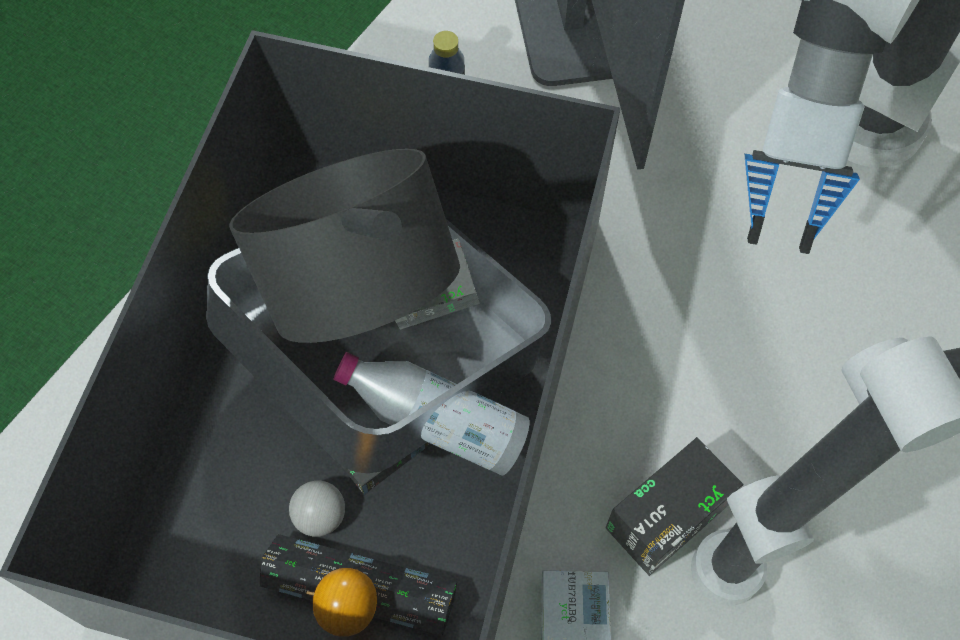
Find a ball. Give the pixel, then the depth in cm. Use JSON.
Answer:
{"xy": [317, 508], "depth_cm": 107.0}

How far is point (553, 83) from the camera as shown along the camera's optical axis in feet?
4.52

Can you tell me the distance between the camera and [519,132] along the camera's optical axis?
1.17 m

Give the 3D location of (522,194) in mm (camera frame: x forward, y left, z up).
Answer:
(1272, -50, 149)

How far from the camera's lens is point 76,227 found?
86.87 inches

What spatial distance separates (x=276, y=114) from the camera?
1257mm

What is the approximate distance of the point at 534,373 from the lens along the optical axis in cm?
119.8

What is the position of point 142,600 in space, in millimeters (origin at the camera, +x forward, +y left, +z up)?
(1083, 342, -284)

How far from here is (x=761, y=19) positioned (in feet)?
4.71

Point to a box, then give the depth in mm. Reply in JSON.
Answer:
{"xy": [672, 505], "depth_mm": 1061}

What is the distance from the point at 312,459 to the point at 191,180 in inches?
12.60

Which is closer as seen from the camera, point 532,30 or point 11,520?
point 11,520

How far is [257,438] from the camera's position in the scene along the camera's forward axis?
1162 millimetres

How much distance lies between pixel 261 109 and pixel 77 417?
0.43 metres

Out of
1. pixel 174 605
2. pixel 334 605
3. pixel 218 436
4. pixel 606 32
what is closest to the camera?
pixel 334 605

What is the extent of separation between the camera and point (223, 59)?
7.896 feet

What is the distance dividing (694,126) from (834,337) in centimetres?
32.5

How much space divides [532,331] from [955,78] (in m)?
0.69

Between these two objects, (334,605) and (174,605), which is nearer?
(334,605)
